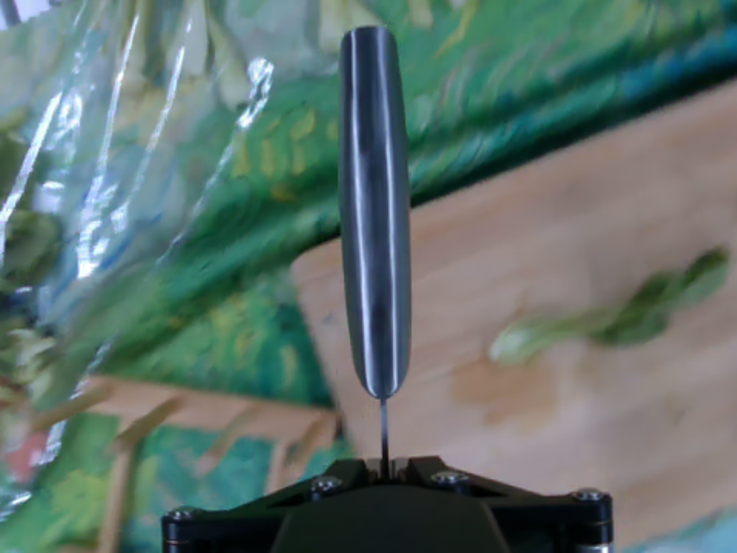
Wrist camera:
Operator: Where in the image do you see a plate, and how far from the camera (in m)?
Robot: not found
Operator: Do you have the pakchoi in sight?
Robot: yes
Operator: At what distance from the camera does pixel x=154, y=66 appear?
Robot: 0.425 m
Operator: Length of the straight line joining pixel x=208, y=369 and the knife near x=376, y=215?
Robot: 0.303 m
